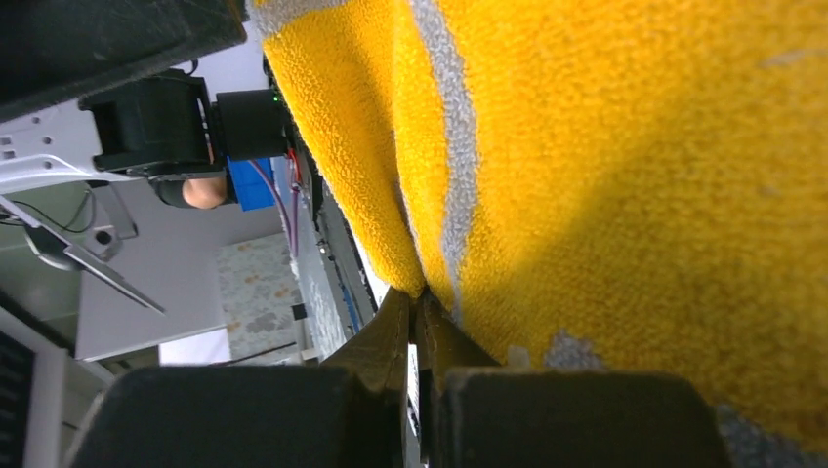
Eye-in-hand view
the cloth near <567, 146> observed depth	3.1 inches
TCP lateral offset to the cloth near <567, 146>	right 1.1 inches
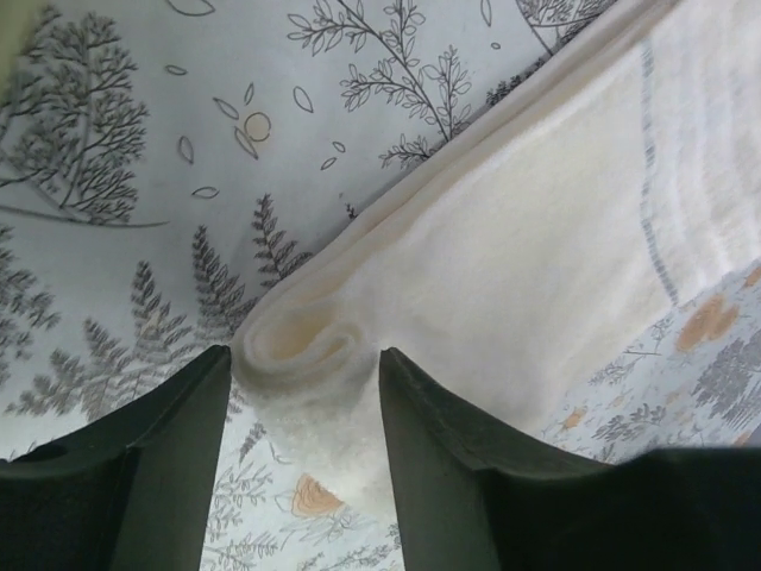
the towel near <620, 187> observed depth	8.0 inches
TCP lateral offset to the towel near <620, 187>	right 4.9 inches
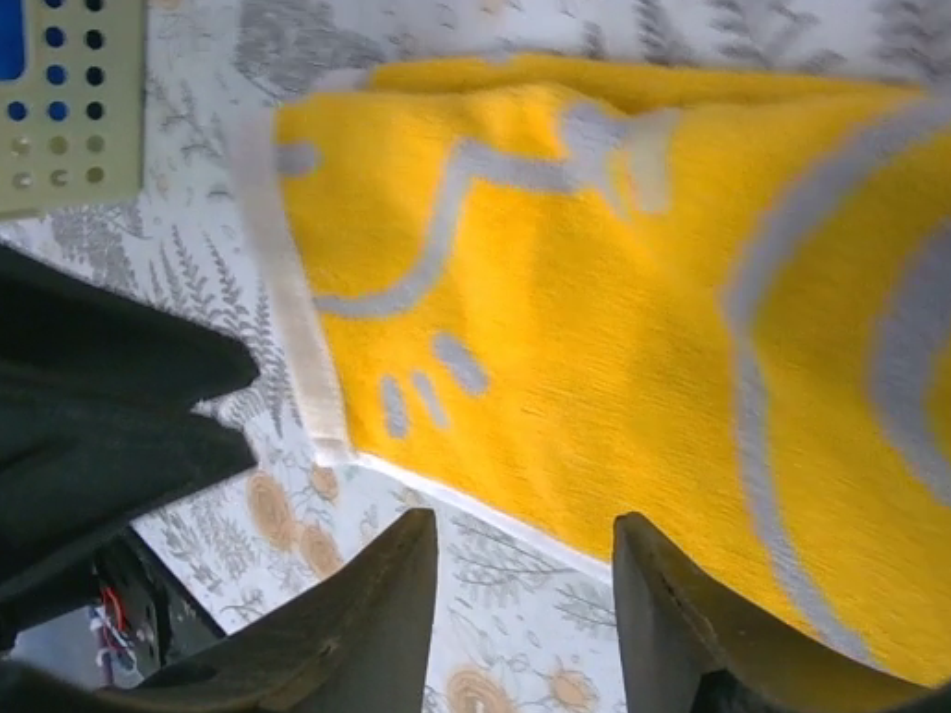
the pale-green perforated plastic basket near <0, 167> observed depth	12.9 inches
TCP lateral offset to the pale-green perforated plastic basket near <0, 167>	left 8.6 inches
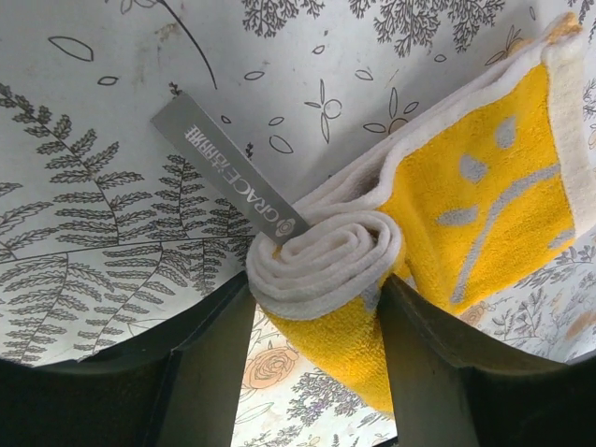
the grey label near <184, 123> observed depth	4.3 inches
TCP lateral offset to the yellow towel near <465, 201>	right 2.4 inches
